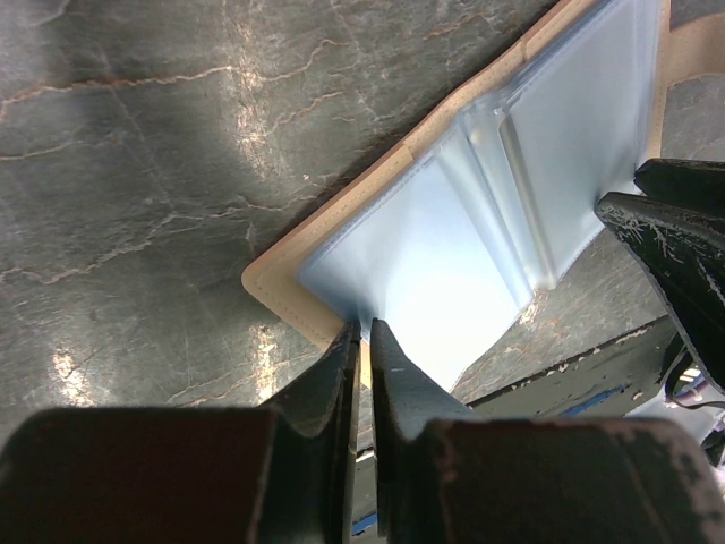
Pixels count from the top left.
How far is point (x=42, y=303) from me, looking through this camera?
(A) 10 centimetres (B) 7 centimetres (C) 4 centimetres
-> A
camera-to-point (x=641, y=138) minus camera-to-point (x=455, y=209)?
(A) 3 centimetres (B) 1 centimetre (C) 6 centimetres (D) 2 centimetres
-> A
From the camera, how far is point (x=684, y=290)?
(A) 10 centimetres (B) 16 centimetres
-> B
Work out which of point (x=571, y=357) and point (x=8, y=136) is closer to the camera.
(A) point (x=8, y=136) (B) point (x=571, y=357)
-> A
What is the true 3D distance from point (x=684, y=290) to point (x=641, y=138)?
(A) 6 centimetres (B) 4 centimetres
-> A
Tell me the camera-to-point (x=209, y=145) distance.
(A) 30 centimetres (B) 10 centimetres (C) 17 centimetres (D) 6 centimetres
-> B
